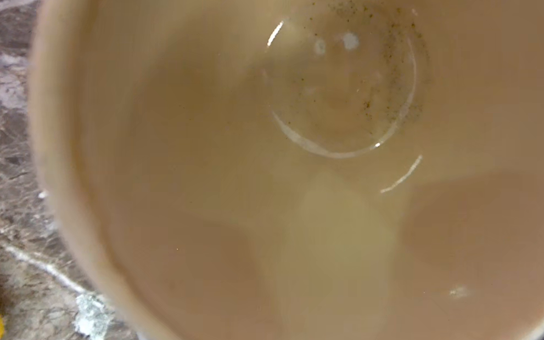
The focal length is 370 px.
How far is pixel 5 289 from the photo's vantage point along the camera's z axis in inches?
7.30

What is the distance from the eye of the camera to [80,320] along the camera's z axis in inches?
7.31

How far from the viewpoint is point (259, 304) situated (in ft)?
0.238

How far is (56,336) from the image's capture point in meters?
0.190

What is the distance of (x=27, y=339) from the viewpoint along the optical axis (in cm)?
19.2

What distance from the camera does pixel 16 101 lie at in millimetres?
158

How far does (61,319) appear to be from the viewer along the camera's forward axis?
0.187 meters

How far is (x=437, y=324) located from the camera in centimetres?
6.2

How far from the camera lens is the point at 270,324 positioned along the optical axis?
69 mm
